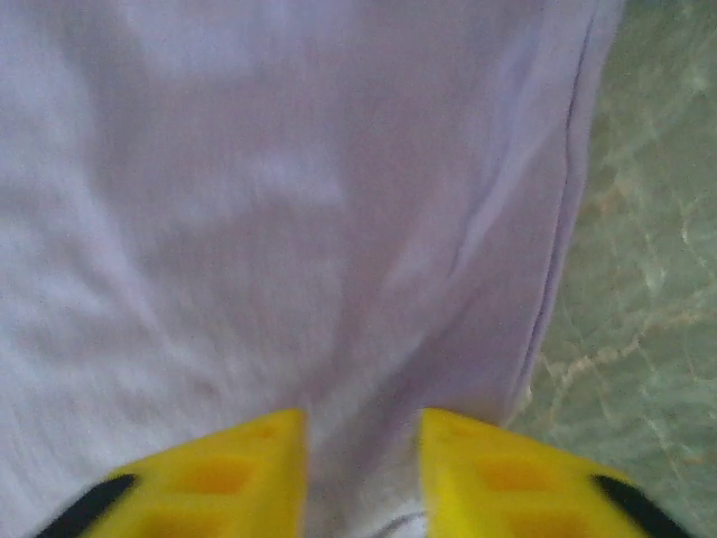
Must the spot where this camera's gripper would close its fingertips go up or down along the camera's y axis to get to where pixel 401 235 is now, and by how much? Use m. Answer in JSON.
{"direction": "up", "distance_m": 0.041}

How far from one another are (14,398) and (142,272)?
46mm

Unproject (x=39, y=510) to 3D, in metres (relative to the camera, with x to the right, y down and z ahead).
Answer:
(-0.084, 0.063, 0.112)

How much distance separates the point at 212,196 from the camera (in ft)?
0.287

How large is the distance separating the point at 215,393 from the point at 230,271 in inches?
1.24

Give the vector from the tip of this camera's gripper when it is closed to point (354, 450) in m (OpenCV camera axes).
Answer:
(-0.003, 0.011, 0.016)

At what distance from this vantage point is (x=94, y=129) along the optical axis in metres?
0.082

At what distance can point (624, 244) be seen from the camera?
0.317 feet

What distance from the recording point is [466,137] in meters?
0.087

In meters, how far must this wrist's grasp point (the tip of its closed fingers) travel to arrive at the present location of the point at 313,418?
0.019

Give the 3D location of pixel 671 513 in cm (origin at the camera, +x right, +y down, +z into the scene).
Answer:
(9.0, 7.2, 12.7)

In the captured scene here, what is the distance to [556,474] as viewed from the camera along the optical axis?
64mm

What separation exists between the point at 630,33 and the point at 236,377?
0.108 m

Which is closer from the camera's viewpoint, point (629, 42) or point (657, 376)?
point (629, 42)

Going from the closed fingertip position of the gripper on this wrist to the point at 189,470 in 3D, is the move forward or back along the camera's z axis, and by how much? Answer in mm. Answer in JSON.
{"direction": "back", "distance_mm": 25}

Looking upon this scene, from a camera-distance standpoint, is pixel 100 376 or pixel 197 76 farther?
pixel 100 376

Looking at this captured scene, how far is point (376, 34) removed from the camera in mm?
79

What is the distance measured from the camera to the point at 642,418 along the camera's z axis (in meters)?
0.114

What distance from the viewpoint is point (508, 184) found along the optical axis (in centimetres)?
9.0

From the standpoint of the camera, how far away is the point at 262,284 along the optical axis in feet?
0.310

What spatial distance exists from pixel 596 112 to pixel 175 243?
3.51 inches

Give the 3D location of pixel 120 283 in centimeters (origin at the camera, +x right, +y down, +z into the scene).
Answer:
(-5.2, 0.4, 9.3)

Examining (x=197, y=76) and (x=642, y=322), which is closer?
(x=197, y=76)

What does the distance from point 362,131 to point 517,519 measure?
0.069 meters

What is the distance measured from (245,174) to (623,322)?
9.2 cm
